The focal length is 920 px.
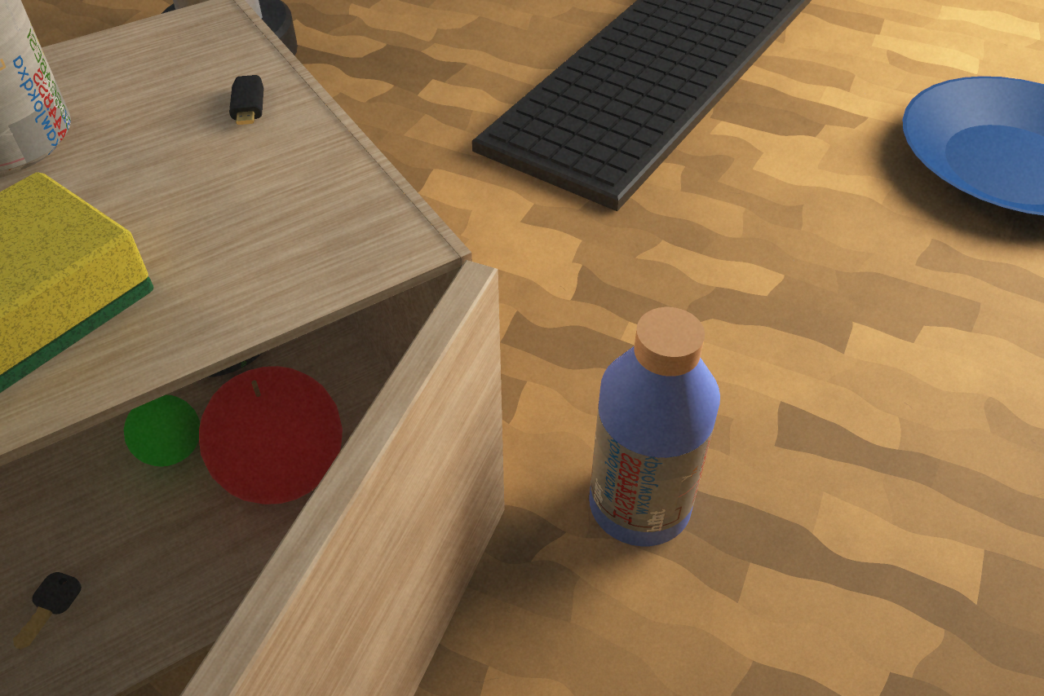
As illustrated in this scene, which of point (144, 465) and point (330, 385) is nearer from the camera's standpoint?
point (144, 465)

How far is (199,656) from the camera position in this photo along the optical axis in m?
0.452

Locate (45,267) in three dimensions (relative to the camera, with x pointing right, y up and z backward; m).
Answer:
(-0.167, 0.028, -0.323)

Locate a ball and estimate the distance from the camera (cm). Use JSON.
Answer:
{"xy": [162, 431], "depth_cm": 49.4}

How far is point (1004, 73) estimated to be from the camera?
2.611 ft

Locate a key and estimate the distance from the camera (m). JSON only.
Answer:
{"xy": [48, 605], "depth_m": 0.461}

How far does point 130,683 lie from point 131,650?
16 mm

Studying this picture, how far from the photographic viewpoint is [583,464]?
52.7 cm

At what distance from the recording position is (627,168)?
0.681 metres

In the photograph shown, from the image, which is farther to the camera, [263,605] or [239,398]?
[239,398]

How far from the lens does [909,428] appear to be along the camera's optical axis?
1.785ft

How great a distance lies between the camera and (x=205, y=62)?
467mm

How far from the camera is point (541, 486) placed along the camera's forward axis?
517 mm

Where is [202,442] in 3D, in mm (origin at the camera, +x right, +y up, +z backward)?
(-163, -48, -471)

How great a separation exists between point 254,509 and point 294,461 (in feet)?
0.190

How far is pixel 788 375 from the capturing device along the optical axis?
1.874 ft

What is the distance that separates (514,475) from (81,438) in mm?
251

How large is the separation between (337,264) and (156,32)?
214 mm

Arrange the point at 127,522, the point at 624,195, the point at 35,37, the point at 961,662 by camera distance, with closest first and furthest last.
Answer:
1. the point at 35,37
2. the point at 961,662
3. the point at 127,522
4. the point at 624,195
